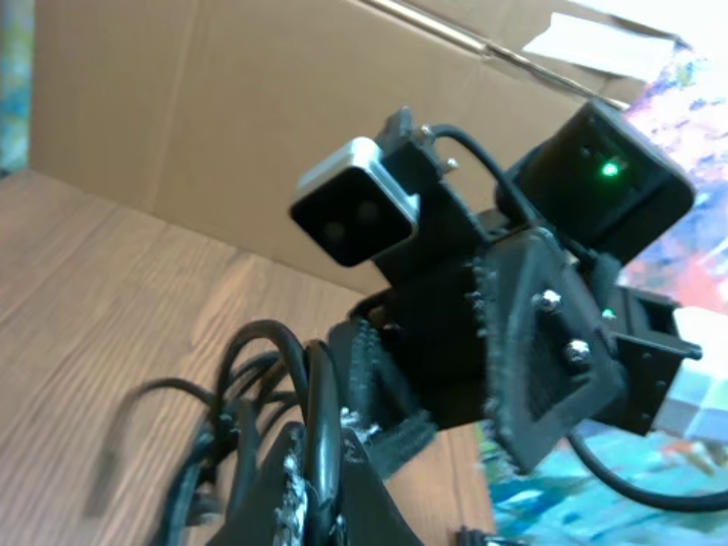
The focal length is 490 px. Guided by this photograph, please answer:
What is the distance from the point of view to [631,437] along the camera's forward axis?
1.088 m

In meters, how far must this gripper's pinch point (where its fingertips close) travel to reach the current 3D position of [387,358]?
0.121

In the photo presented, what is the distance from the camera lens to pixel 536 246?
170 mm

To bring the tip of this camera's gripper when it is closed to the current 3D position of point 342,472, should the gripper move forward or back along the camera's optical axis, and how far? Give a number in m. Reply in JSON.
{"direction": "back", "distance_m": 0.022}

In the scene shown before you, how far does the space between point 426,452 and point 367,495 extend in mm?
629

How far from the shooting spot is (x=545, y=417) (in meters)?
0.149

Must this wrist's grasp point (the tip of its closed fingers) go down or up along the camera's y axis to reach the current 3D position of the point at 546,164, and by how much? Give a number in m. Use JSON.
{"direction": "up", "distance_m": 0.084}

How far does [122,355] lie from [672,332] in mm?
547

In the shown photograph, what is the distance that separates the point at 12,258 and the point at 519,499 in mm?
1166

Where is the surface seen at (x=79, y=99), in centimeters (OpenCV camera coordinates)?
(-42.5, -26.0, 70.3)

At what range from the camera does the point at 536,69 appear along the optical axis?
2.234 feet

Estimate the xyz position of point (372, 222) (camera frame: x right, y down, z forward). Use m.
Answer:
(0.003, -0.019, 0.191)

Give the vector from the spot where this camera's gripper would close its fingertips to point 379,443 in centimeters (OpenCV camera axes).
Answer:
(1.4, 3.1, 9.2)

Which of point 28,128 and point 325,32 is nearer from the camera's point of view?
point 325,32

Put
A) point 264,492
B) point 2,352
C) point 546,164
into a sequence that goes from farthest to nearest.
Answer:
1. point 2,352
2. point 546,164
3. point 264,492

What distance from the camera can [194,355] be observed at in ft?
2.023

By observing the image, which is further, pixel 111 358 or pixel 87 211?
pixel 87 211

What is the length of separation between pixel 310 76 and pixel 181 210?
0.307 meters

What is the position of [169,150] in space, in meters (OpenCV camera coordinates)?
(-0.304, -0.190, 0.745)

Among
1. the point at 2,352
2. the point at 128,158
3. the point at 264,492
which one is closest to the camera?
the point at 264,492

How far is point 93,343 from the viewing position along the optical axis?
565 mm

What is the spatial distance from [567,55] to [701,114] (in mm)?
220

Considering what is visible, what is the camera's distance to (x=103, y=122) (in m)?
0.721

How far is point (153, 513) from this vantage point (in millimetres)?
449

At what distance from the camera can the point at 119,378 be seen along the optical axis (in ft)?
1.785

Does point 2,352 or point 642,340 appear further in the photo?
point 2,352

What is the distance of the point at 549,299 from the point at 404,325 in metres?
0.067
